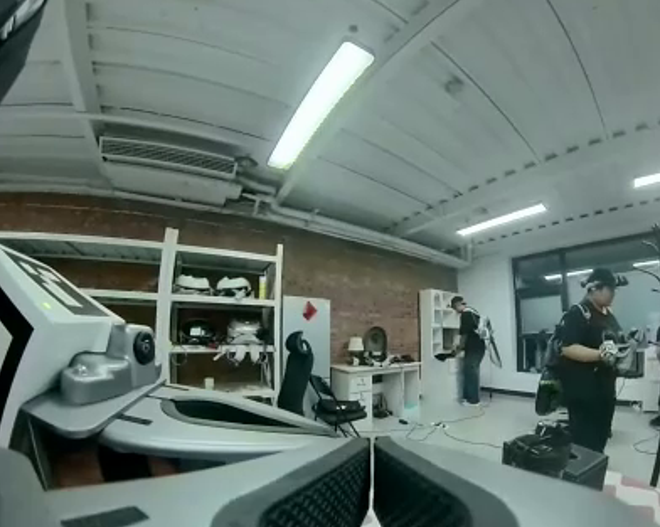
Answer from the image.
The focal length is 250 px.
**Which is the more faraway one, point column 470, row 413 or point column 529, row 175?**
point column 470, row 413

**What depth would a depth sensor at the camera report for point column 191, row 182 in metres? Just the number.**
2.50

**Okay, point column 218, row 184 versus point column 280, row 180: which one's closer to the camera?**
point column 218, row 184

**Can you estimate how far point column 218, row 184 is from point column 280, row 180 in metres? Just the number.**
0.74

